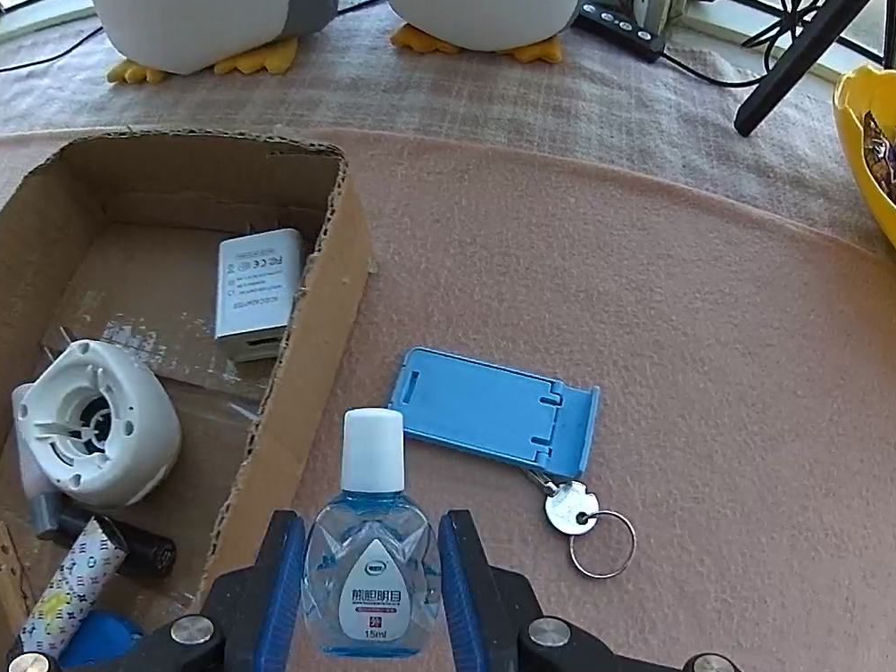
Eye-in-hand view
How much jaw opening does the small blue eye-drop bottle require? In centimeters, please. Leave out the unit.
3

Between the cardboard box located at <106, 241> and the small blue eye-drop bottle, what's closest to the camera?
small blue eye-drop bottle

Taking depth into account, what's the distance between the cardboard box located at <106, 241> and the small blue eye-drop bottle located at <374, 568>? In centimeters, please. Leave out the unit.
24

